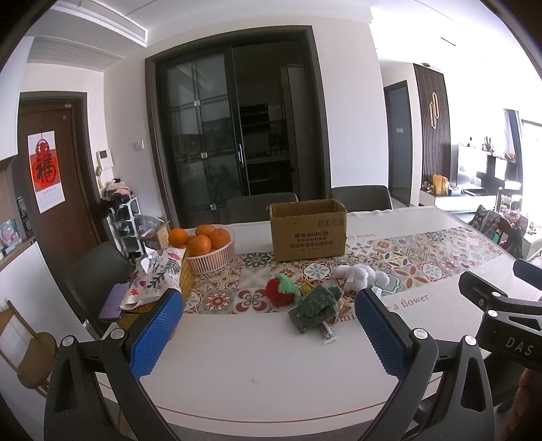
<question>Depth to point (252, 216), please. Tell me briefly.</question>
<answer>About 1013 mm from the camera.</answer>
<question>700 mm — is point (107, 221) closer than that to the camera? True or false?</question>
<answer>false</answer>
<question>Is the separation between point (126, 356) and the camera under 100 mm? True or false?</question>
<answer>true</answer>
